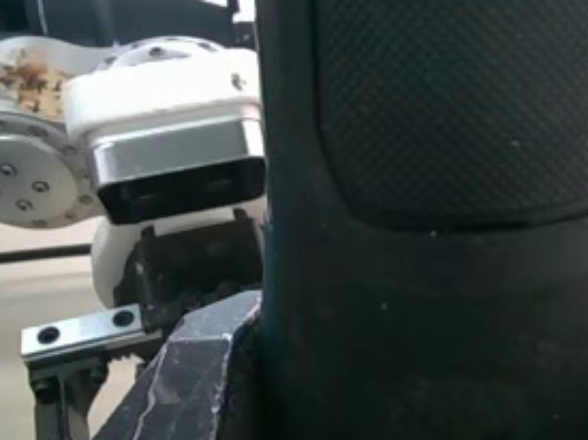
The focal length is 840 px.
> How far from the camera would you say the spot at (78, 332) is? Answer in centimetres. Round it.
20 centimetres.
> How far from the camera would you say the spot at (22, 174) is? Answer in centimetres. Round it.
29 centimetres.
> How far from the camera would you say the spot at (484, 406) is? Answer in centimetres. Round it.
7 centimetres.
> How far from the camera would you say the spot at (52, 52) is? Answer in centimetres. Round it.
29 centimetres.
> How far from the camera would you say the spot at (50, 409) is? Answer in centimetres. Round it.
19 centimetres.
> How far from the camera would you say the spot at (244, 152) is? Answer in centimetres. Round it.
20 centimetres.
